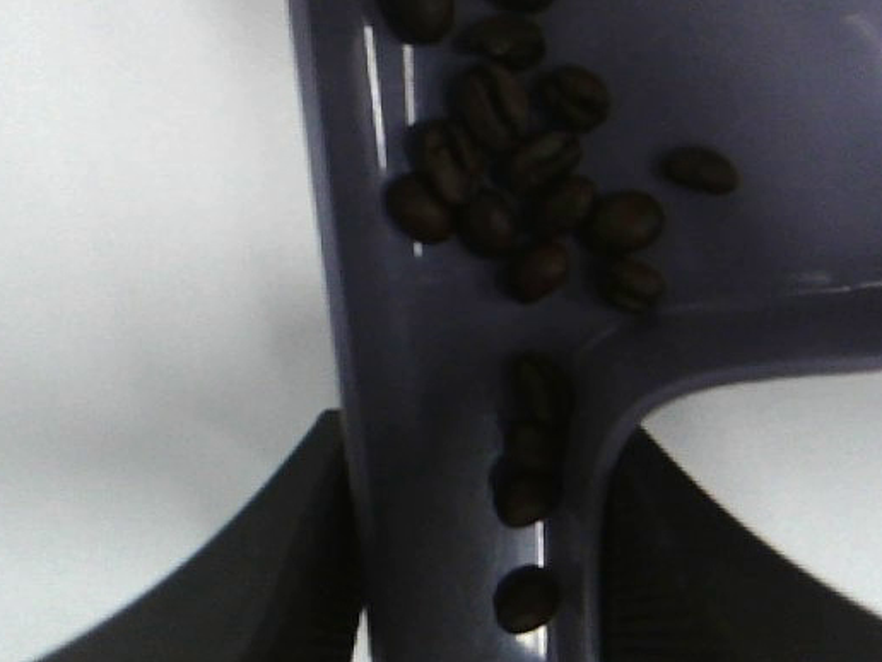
1. Where along the depth axis is the coffee bean at [414, 207], counting from the camera (m)? No need to be exact.
Maybe 0.12 meters.
2. Okay, and how long is the coffee bean at [414, 207] (m)? No need to be exact.
About 0.01 meters.
